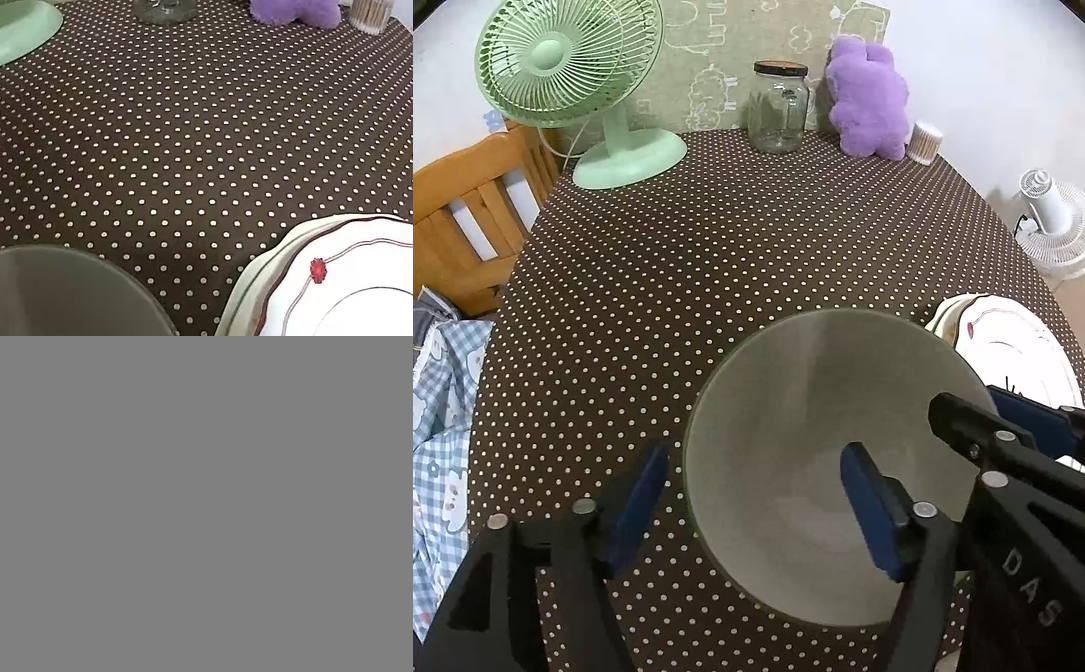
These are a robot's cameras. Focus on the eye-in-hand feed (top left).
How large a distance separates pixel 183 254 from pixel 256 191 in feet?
0.245

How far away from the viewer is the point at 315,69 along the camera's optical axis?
40.0cm

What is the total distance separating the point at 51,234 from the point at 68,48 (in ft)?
0.830

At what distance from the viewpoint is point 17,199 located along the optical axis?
265 mm

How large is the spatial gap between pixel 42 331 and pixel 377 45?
503 millimetres

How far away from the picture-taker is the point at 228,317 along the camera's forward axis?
178mm

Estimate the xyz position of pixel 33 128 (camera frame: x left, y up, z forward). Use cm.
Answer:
(15.0, 4.2, 31.8)

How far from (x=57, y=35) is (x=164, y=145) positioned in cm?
24.7

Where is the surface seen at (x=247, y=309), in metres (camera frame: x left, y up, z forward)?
(-0.021, -0.067, 0.175)

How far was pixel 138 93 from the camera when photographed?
0.348 meters

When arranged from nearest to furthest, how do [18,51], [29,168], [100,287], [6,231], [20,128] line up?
1. [100,287]
2. [6,231]
3. [29,168]
4. [20,128]
5. [18,51]

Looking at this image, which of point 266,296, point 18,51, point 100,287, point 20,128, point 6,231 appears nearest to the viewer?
point 100,287

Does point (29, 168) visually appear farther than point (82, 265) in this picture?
Yes

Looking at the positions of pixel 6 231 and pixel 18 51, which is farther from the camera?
pixel 18 51

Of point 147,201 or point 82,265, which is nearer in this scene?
point 82,265

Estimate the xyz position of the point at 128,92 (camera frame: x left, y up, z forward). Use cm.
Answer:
(7.0, 7.3, 35.0)

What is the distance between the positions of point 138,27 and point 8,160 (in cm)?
23.7

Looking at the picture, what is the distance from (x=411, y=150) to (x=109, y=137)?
273 mm

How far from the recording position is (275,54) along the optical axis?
1.351ft

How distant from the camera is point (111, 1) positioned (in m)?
0.497

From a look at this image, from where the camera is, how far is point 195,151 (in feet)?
0.993

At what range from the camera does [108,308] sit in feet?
0.412

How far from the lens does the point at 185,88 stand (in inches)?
14.04
